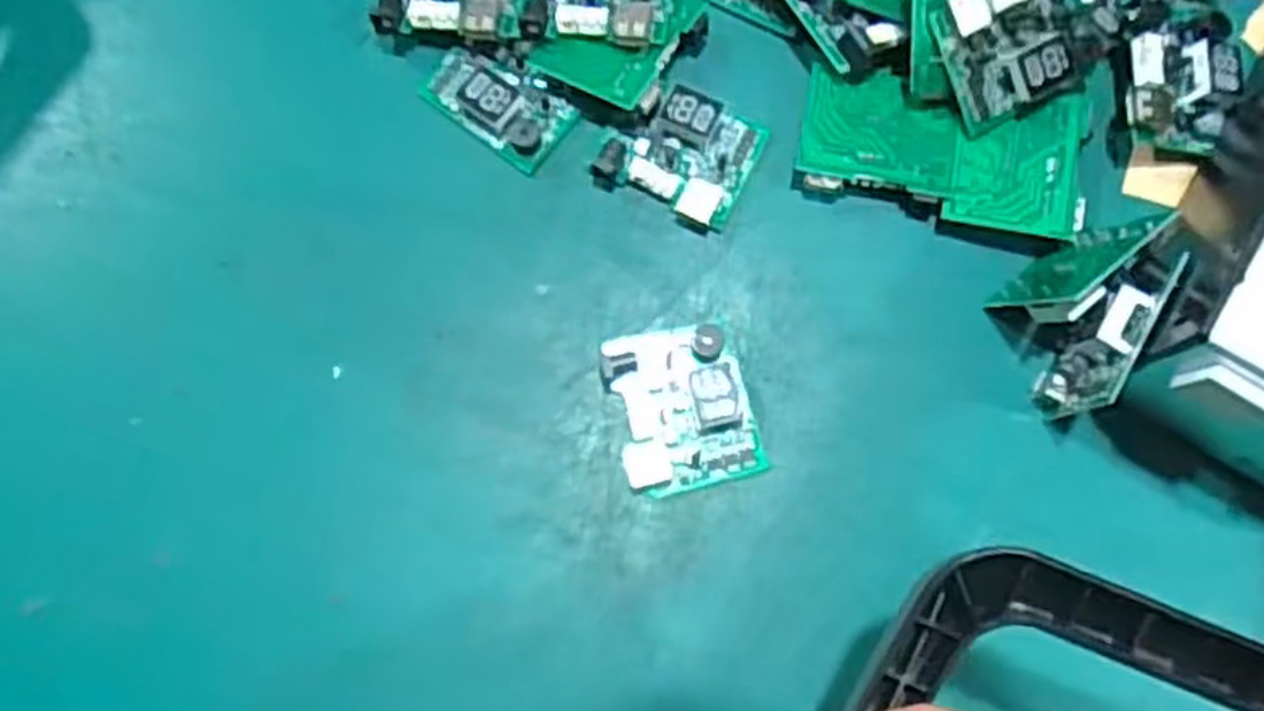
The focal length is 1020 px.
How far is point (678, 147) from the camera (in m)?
0.366
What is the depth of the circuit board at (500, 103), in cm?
38.0
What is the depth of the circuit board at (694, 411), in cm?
35.5
